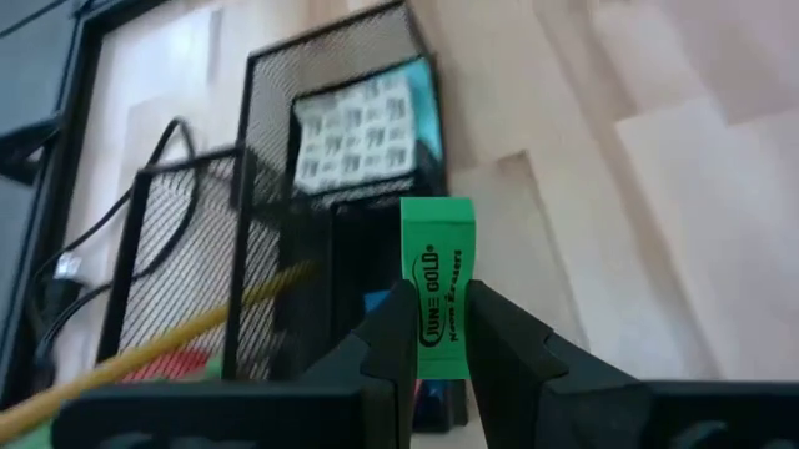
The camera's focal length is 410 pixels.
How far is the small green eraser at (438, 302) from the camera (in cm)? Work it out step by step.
Physical size ≈ 4.4 cm
Endpoints: (438, 197), (438, 378)
Apparent size = 378 - 197 = 181 px
Depth = focal length * physical size / apparent size = 410 * 4.4 / 181 = 10.0 cm
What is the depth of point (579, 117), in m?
0.204
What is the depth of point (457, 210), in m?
0.095
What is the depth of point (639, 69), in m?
0.202
